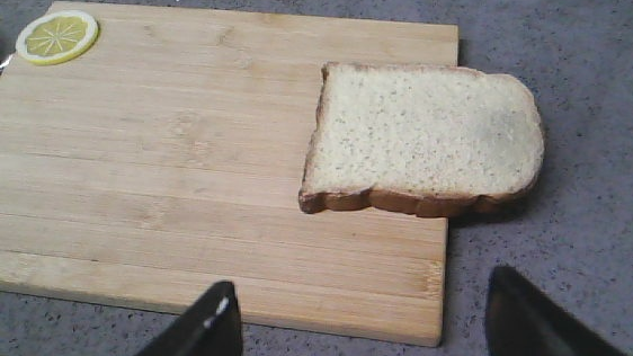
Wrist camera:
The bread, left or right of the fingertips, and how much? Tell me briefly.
Best guess: 3 centimeters right.

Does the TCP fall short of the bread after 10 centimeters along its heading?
yes

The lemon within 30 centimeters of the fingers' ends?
no

